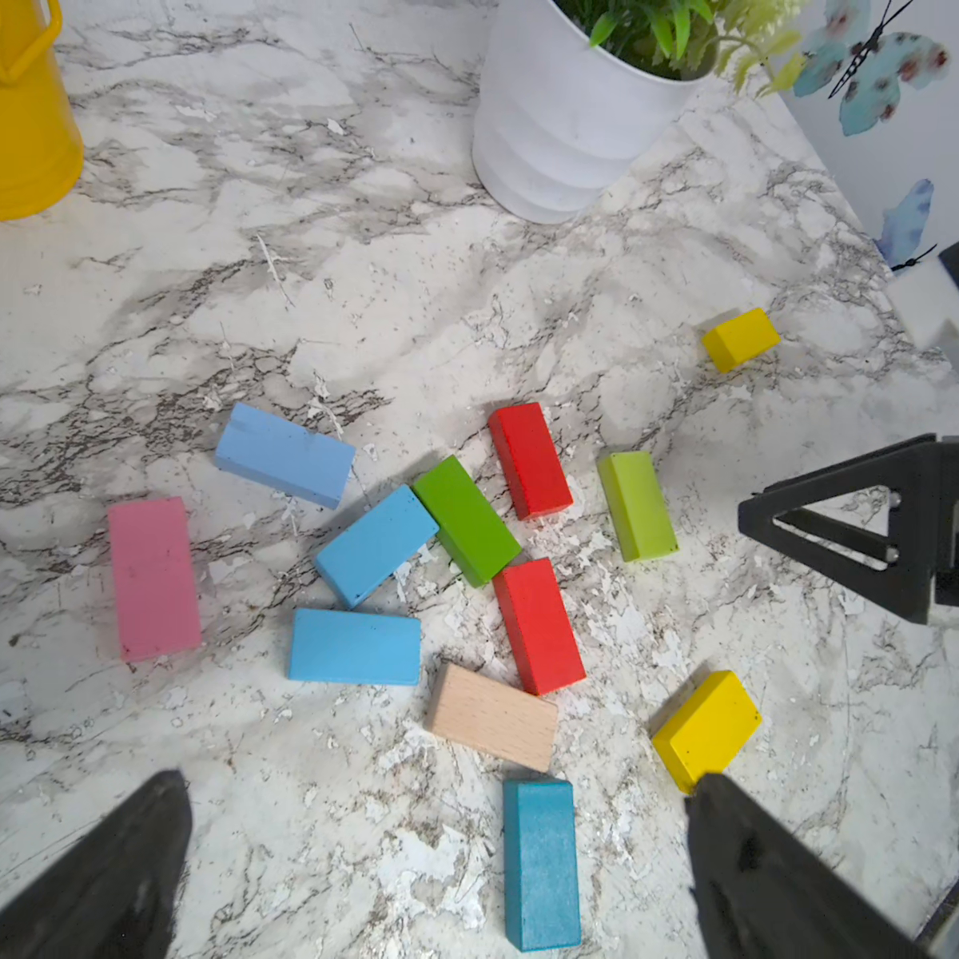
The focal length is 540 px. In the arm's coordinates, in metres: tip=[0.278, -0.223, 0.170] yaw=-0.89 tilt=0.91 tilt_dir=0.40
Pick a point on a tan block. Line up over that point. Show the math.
Tan block: at (483, 714)
Spot straight below the gripper: (313, 755)
Offset right in the image ≈ 0.074 m
Offset up in the image ≈ 0.016 m
Image right, in the arm's axes = (cos(yaw), sin(yaw)) = (cos(-0.89), sin(-0.89)) = (0.629, -0.777)
Image up, in the arm's axes = (-sin(yaw), cos(yaw)) = (0.777, 0.629)
Move = offset right × image right + offset up × image up = 0.074 × (0.629, -0.777) + 0.016 × (0.777, 0.629) = (0.059, -0.047) m
Goal = tip + move = (0.278, -0.223) + (0.059, -0.047) = (0.337, -0.270) m
Length of the move = √(0.059² + (-0.047)²) = 0.075 m
Lined up before moving (within 0.02 m)? 0.075 ≥ 0.02, so no
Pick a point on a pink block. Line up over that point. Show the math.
Pink block: at (148, 527)
Spot straight below the gripper: (313, 755)
Offset right in the image ≈ -0.077 m
Offset up in the image ≈ 0.083 m
Image right, in the arm's axes = (cos(yaw), sin(yaw)) = (cos(-0.89), sin(-0.89)) = (0.629, -0.777)
Image up, in the arm's axes = (-sin(yaw), cos(yaw)) = (0.777, 0.629)
Move = offset right × image right + offset up × image up = -0.077 × (0.629, -0.777) + 0.083 × (0.777, 0.629) = (0.016, 0.112) m
Goal = tip + move = (0.278, -0.223) + (0.016, 0.112) = (0.294, -0.111) m
Length of the move = √(0.016² + 0.112²) = 0.113 m
Lined up before moving (within 0.02 m)? 0.113 ≥ 0.02, so no
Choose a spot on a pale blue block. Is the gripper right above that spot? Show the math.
Pale blue block: at (270, 451)
Spot straight below the gripper: (313, 755)
Offset right in the image ≈ -0.032 m
Offset up in the image ≈ 0.124 m
Image right, in the arm's axes = (cos(yaw), sin(yaw)) = (cos(-0.89), sin(-0.89)) = (0.629, -0.777)
Image up, in the arm's axes = (-sin(yaw), cos(yaw)) = (0.777, 0.629)
Move = offset right × image right + offset up × image up = -0.032 × (0.629, -0.777) + 0.124 × (0.777, 0.629) = (0.076, 0.103) m
Goal = tip + move = (0.278, -0.223) + (0.076, 0.103) = (0.354, -0.120) m
Length of the move = √(0.076² + 0.103²) = 0.128 m
Lined up (within 0.02 m)? 0.128 ≥ 0.02, so no
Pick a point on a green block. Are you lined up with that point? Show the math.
Green block: at (478, 541)
Spot straight below the gripper: (313, 755)
Offset right in the image ≈ 0.073 m
Offset up in the image ≈ 0.092 m
Image right, in the arm's axes = (cos(yaw), sin(yaw)) = (cos(-0.89), sin(-0.89)) = (0.629, -0.777)
Image up, in the arm's axes = (-sin(yaw), cos(yaw)) = (0.777, 0.629)
Move = offset right × image right + offset up × image up = 0.073 × (0.629, -0.777) + 0.092 × (0.777, 0.629) = (0.117, 0.001) m
Goal = tip + move = (0.278, -0.223) + (0.117, 0.001) = (0.395, -0.222) m
Length of the move = √(0.117² + 0.001²) = 0.117 m
Lined up (within 0.02 m)? 0.117 ≥ 0.02, so no
